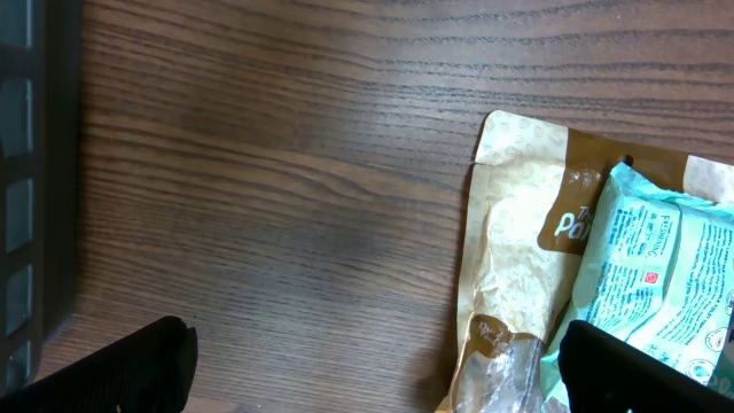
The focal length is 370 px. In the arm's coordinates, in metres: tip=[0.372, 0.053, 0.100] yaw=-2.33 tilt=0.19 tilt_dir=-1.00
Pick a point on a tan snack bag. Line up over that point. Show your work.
Tan snack bag: pixel (544, 165)
Spot straight below the gripper: (357, 217)
Error right in the image ≈ 0.095 m
Error up in the image ≈ 0.029 m
Image right, in the arm's axes = (cos(yaw), sin(yaw)) = (cos(-2.33), sin(-2.33)) = (-0.688, -0.725)
Image up, in the arm's axes = (-sin(yaw), cos(yaw)) = (0.725, -0.688)
Move = error right × image right + error up × image up = 0.095 × (-0.688, -0.725) + 0.029 × (0.725, -0.688) = (-0.044, -0.089) m
Target = tip + move = (0.372, 0.053) + (-0.044, -0.089) = (0.328, -0.036) m
Distance to move = √((-0.044)² + (-0.089)²) = 0.099 m
Lined up before the move (within 0.02 m)? 0.099 ≥ 0.02, so no
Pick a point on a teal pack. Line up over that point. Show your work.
Teal pack: pixel (654, 287)
Spot straight below the gripper: (357, 217)
Error right in the image ≈ 0.140 m
Error up in the image ≈ -0.024 m
Image right, in the arm's axes = (cos(yaw), sin(yaw)) = (cos(-2.33), sin(-2.33)) = (-0.688, -0.725)
Image up, in the arm's axes = (-sin(yaw), cos(yaw)) = (0.725, -0.688)
Move = error right × image right + error up × image up = 0.140 × (-0.688, -0.725) + (-0.024) × (0.725, -0.688) = (-0.114, -0.085) m
Target = tip + move = (0.372, 0.053) + (-0.114, -0.085) = (0.258, -0.032) m
Distance to move = √((-0.114)² + (-0.085)²) = 0.142 m
Lined up before the move (within 0.02 m)? 0.142 ≥ 0.02, so no
